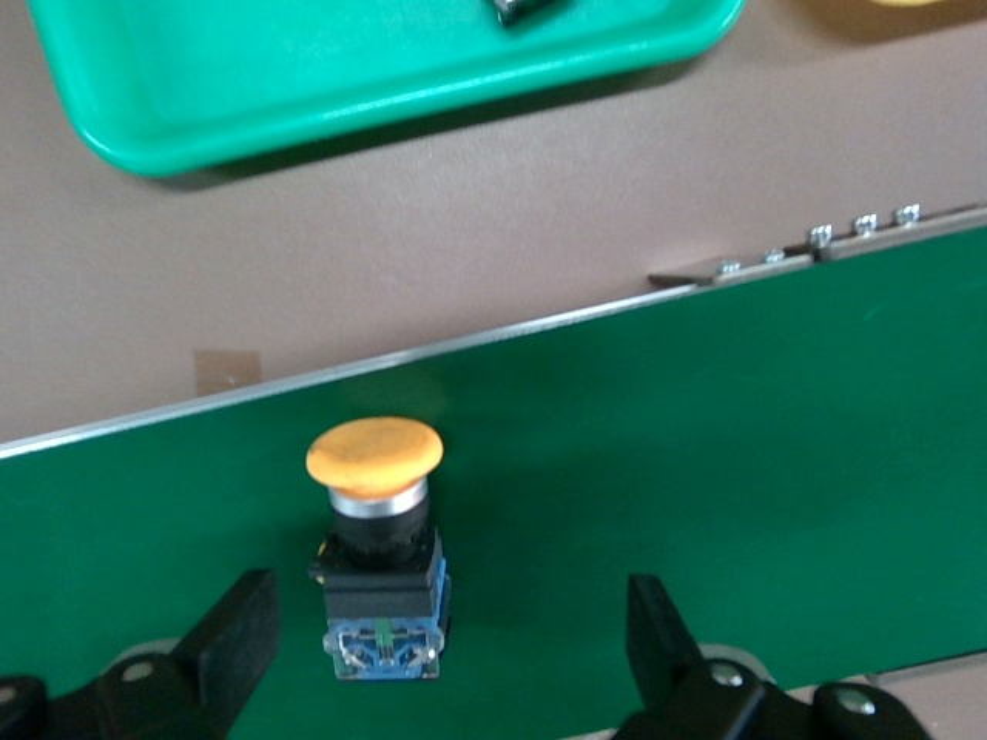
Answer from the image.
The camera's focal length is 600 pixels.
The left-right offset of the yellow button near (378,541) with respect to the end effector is 23 millimetres left.
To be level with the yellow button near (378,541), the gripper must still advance 9 millimetres.
